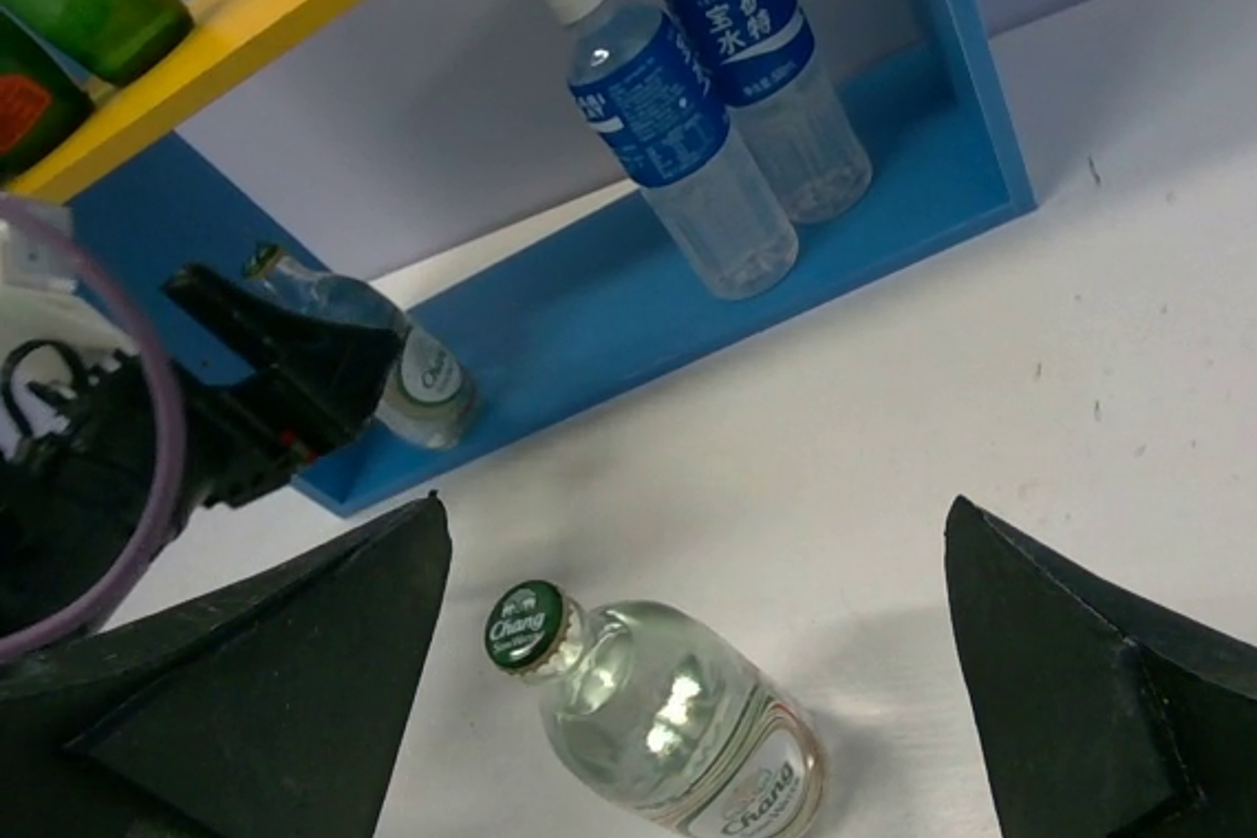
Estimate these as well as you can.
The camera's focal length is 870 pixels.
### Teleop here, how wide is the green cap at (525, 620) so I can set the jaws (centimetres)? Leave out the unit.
2.7

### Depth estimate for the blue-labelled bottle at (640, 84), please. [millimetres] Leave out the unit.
422

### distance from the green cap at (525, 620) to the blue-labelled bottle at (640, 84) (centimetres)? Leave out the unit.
28.3

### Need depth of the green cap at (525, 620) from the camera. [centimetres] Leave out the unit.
24.4

